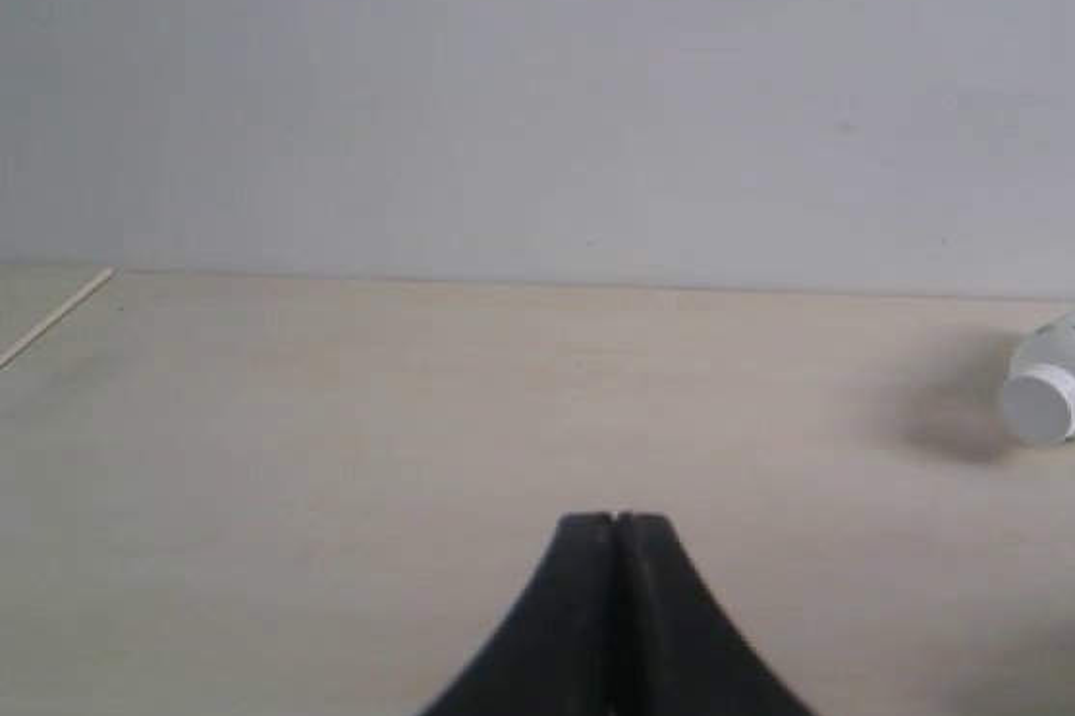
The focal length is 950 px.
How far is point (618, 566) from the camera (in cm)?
10.0
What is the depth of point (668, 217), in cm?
68.1
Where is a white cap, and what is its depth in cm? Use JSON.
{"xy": [1045, 406], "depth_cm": 49.0}
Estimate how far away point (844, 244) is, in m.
0.688
